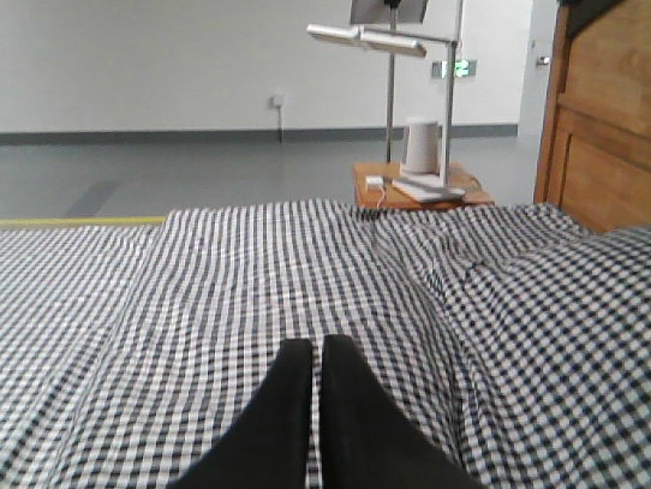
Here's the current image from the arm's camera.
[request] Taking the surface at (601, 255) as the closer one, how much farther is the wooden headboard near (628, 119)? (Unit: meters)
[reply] 0.288 meters more distance.
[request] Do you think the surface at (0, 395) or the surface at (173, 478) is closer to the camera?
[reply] Going with the surface at (173, 478).
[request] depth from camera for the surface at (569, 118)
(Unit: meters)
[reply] Somewhere near 1.460 meters.
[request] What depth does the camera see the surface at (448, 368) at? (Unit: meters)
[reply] 0.869 meters from the camera.
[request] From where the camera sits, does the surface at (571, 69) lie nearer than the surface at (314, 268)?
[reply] no
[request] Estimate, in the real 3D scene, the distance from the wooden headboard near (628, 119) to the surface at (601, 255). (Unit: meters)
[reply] It's about 0.437 meters.
